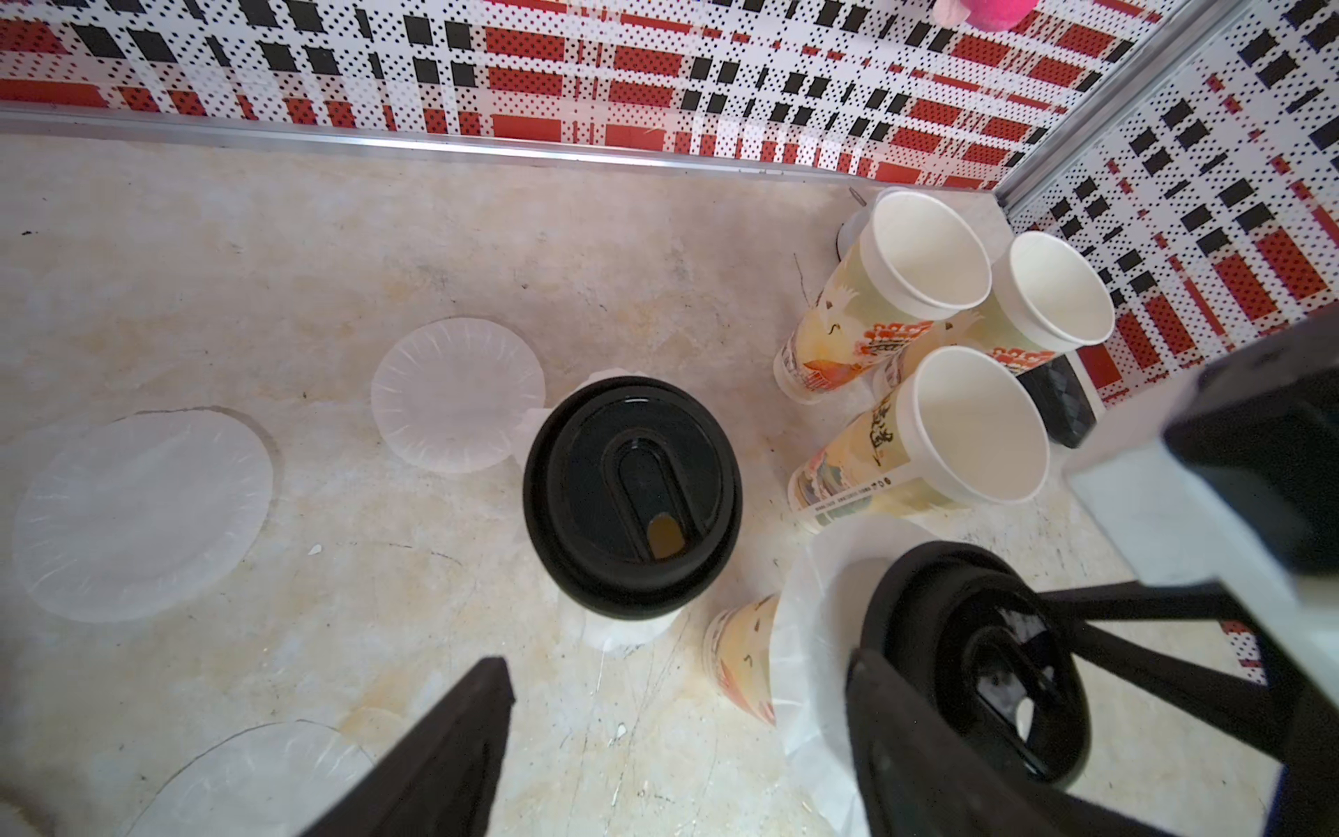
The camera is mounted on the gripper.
Turn this picture through a full turn: is the cup near (936, 248) then on the left or right of it? Return JSON.
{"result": "right"}
To nest the black lid near (634, 503) onto the cup near (936, 248), which horizontal direction must the black lid near (634, 503) move as the camera sees it: left or right? Return JSON.
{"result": "right"}
Turn the image a quarter turn counterclockwise. Which of the black lid near (634, 503) or the cup near (936, 248) would then be further right? Return JSON.
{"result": "the black lid"}
If this photo were converted to a disparity image with closer points shown lighter, which would be lighter, the cup near (936, 248) or the black lid near (634, 503)? Return JSON.
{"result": "the black lid"}
Poking the round paper near (457, 381) so it moves toward the image's vertical centre line: left or right side? Return JSON.
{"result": "left"}
If a robot cleared objects in order of distance from the camera, farthest first, would the black lid near (634, 503) be cleared before the cup near (936, 248)? Return JSON.
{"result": "no"}
